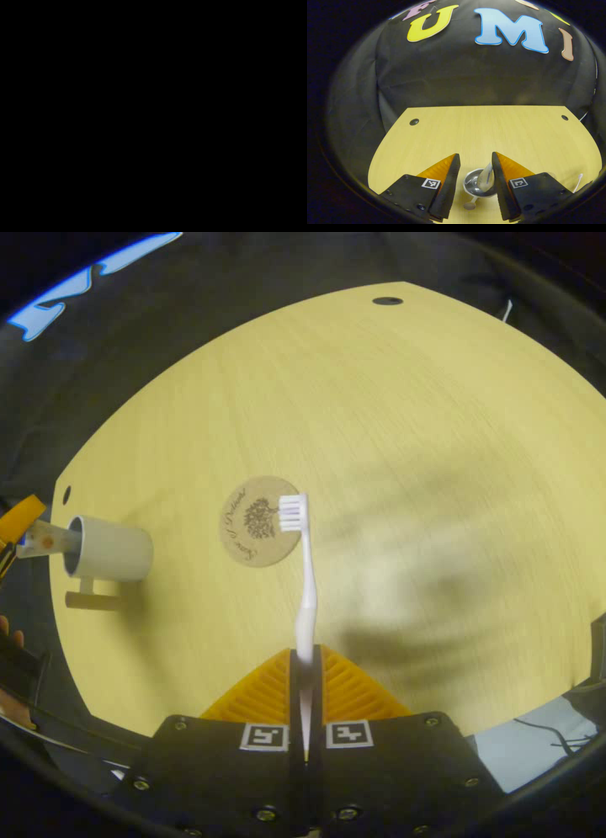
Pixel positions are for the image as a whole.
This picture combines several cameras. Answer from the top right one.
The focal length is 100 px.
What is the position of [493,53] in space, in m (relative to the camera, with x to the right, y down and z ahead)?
(0.148, -0.301, 0.343)

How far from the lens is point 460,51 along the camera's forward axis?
37.4 cm

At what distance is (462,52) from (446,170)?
1.568ft

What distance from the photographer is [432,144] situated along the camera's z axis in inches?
12.99

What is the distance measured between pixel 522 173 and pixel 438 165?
3.90 inches

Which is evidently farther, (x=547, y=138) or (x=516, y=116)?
(x=516, y=116)

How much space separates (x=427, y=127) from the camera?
41.3 centimetres

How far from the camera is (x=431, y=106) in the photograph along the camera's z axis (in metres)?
0.602

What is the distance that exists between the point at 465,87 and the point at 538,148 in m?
0.447

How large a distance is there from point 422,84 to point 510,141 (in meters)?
0.542

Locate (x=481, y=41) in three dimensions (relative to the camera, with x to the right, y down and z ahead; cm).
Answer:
(8.4, -33.5, 30.4)

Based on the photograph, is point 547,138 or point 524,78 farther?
point 524,78

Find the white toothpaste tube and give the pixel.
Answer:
(486,178)

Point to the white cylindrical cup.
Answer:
[473, 185]

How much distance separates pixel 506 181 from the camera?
0.060 metres

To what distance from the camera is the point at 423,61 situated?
1.428 ft

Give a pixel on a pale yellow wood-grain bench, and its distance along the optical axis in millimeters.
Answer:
(494,130), 346 millimeters

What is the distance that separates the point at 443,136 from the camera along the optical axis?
35.8cm

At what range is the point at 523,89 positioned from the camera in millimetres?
415

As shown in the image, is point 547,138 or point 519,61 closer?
point 547,138
